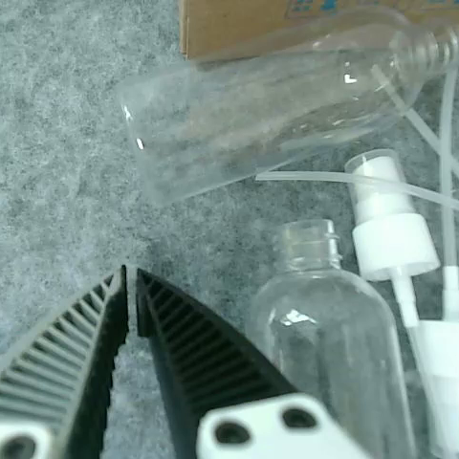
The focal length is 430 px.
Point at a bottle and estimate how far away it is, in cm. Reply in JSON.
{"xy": [218, 120], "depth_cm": 16.9}
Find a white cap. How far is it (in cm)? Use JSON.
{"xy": [392, 239], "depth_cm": 15.4}
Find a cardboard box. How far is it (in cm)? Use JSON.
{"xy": [211, 24], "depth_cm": 17.0}
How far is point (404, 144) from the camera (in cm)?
17.9
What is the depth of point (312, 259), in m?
0.153
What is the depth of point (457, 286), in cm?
15.4
